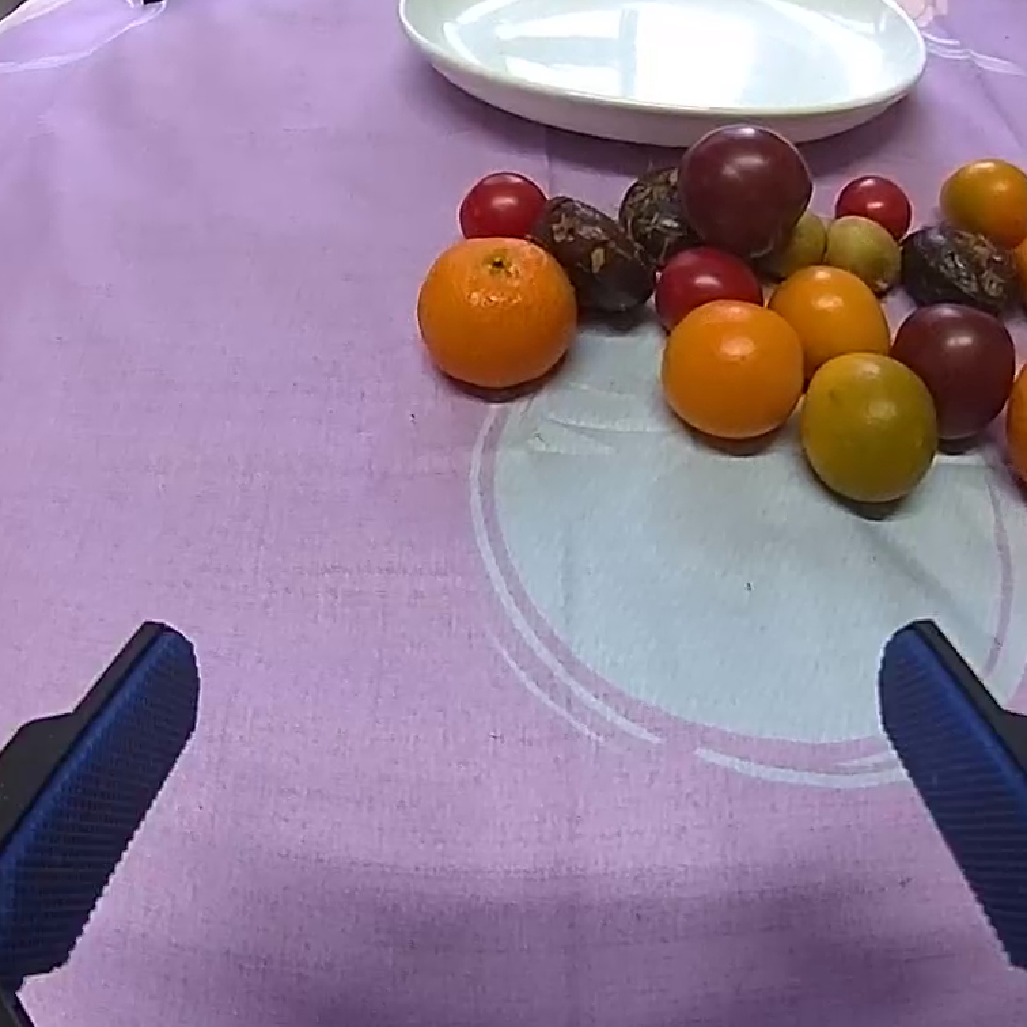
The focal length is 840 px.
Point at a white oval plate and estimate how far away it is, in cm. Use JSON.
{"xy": [635, 35], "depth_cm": 40.2}
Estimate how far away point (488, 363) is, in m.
0.233
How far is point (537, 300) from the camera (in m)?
0.231
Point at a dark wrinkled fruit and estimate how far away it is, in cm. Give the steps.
Position in the image: (590, 243)
Edges: (551, 199), (634, 309)
Span in the image = √((634 − 551)² + (309 − 199)²) = 138 px
Real span ≈ 4.2 cm
Distance from the camera = focal length × real span ÷ span in the image = 840 × 4.2 ÷ 138 = 25.6 cm
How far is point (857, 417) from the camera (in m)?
0.202
